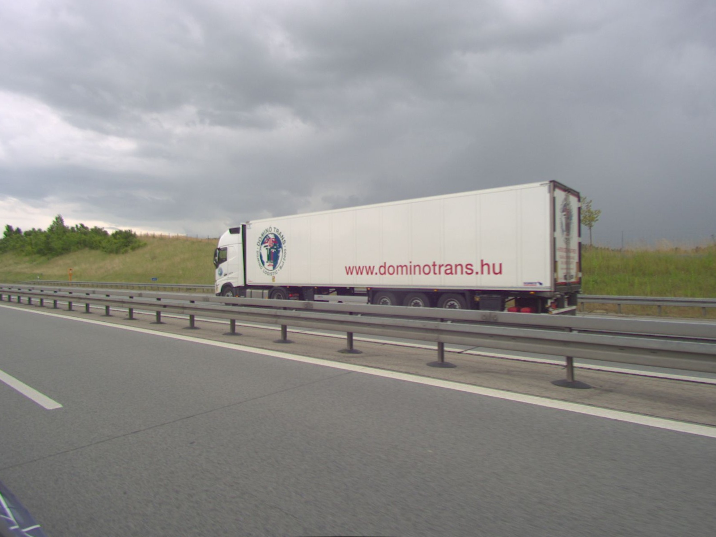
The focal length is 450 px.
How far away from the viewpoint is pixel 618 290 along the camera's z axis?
35.9ft

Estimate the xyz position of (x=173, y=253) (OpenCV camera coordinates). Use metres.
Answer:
(-25.58, -1.97, 61.34)

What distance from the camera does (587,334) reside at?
18.8 ft

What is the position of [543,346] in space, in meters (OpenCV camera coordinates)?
(2.49, 1.02, 6.07)

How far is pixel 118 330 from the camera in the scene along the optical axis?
38.5 feet

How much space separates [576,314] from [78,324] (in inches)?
534

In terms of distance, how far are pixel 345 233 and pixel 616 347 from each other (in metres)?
11.8

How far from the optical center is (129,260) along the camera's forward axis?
6763 centimetres

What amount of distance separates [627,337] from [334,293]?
39.5 ft

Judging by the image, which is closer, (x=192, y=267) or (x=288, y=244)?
(x=288, y=244)

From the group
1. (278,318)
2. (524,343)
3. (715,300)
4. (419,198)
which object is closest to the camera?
(524,343)

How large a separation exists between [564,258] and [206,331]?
9820 millimetres

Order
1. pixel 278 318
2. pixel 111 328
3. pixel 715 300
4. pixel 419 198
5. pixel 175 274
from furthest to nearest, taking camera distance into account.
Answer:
pixel 175 274, pixel 715 300, pixel 419 198, pixel 111 328, pixel 278 318

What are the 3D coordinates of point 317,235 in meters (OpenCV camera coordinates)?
(-1.58, -1.28, 17.47)

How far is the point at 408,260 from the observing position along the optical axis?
14.8 m

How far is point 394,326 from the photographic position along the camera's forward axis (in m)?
7.72

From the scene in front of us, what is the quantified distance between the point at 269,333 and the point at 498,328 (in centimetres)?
777

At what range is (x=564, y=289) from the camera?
1172 centimetres

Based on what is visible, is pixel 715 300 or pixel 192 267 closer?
pixel 715 300

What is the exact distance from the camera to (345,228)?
16573 millimetres

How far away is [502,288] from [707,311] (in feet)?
29.5

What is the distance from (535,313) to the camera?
6488 mm

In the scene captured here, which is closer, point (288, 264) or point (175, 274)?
point (288, 264)
